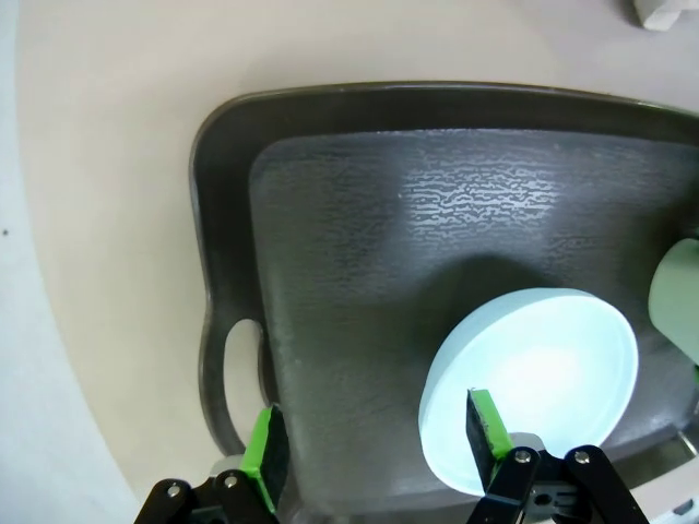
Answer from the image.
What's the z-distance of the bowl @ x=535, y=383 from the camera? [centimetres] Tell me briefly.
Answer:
The depth is 18.2 centimeters.
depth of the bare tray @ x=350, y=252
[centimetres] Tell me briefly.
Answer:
Depth: 18.9 centimeters.
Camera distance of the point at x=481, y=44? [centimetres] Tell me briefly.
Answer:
It's roughly 16.3 centimeters from the lens.
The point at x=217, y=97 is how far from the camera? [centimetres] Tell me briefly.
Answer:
Depth: 15.8 centimeters.
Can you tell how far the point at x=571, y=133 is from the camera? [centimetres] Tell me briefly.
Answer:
Approximately 17.8 centimeters.
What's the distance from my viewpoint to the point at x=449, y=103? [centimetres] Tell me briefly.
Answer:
It's about 16.8 centimeters away.
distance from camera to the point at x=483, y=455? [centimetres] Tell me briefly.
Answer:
10.3 centimeters or so.
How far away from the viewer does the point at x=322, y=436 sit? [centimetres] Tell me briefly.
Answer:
The depth is 22.1 centimeters.
